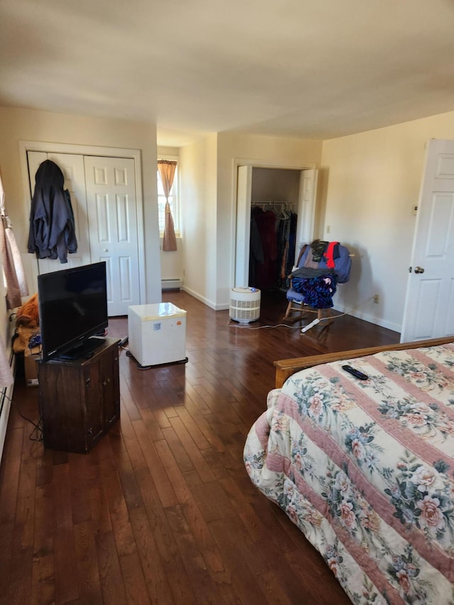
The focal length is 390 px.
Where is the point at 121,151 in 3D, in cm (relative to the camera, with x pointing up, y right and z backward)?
(178, -124, -459)

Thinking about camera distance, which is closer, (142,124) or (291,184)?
(142,124)

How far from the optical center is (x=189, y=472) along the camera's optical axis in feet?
7.06

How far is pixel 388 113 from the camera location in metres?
3.89

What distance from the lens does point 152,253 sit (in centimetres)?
500

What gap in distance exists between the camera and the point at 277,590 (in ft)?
4.93

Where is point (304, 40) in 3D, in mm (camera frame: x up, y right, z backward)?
(1472, 436, -2180)

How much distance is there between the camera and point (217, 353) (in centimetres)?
389

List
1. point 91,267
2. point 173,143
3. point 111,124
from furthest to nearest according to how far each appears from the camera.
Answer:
point 173,143 → point 111,124 → point 91,267

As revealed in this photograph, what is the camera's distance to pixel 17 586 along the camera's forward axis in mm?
1479

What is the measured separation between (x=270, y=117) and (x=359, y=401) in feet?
11.3

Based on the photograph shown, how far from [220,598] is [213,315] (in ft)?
12.7

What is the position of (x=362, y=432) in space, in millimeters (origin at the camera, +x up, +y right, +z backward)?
(-464, 485, -1389)

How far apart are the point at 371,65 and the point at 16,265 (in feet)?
10.4

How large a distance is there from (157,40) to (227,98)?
1253mm

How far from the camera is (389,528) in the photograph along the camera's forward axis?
1241 mm

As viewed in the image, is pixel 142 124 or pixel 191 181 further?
pixel 191 181

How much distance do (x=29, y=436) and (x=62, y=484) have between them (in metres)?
0.57

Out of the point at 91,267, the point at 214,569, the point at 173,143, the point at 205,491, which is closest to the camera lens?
the point at 214,569

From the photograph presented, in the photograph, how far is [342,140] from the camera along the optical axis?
5.25m

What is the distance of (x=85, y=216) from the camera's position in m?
4.58

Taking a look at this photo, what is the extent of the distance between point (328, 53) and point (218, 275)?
11.0 ft
